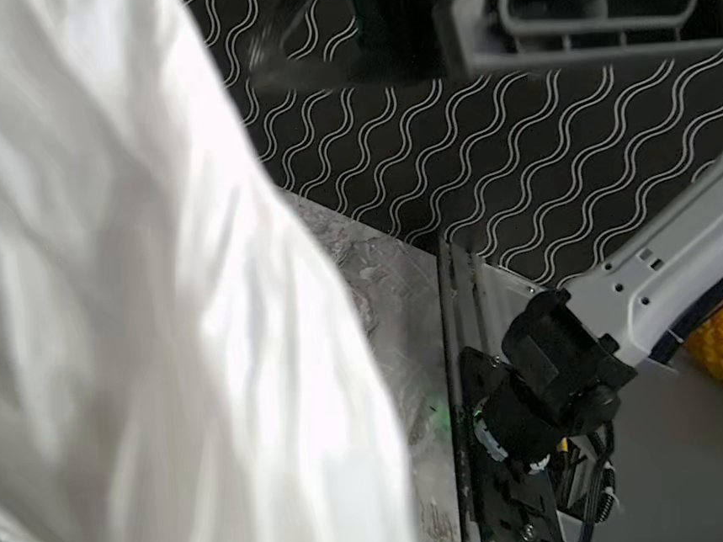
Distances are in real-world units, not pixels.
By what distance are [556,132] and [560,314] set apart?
0.311 meters

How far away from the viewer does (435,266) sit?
2.579 ft

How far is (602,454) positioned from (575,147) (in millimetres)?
360

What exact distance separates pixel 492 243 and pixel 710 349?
11.34 inches

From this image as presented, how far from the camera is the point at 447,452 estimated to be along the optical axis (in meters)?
0.563

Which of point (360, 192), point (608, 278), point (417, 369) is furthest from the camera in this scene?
point (360, 192)

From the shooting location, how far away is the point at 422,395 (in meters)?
0.602

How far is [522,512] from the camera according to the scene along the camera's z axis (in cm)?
53.1

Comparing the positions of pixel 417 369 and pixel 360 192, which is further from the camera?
pixel 360 192

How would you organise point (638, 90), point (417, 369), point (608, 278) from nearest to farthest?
point (608, 278) < point (417, 369) < point (638, 90)

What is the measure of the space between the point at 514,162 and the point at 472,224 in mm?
98

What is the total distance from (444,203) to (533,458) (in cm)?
34.8

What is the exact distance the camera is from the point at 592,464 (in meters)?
0.554

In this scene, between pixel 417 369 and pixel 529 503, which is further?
pixel 417 369

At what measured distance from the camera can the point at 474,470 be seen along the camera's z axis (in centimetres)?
55.1

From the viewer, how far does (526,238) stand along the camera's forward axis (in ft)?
2.729

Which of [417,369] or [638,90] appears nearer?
[417,369]

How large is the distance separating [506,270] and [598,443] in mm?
349

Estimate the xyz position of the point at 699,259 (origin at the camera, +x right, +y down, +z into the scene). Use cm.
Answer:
(23.1, -1.2, 45.7)

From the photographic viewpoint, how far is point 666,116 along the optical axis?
2.385 ft

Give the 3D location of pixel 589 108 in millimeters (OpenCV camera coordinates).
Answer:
(262, -186, 722)

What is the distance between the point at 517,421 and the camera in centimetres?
54.3

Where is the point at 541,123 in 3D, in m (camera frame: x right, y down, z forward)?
(0.212, -0.173, 0.735)
